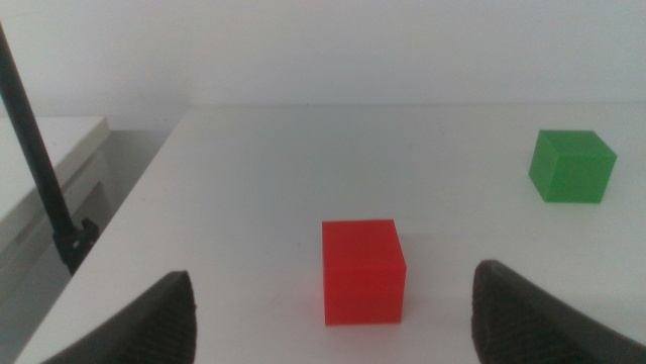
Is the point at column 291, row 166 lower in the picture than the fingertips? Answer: No.
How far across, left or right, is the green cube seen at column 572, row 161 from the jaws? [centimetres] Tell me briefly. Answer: 22.0 centimetres to the right, more or less.
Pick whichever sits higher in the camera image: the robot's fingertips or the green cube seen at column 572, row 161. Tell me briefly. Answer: The green cube seen at column 572, row 161 is higher in the camera image.
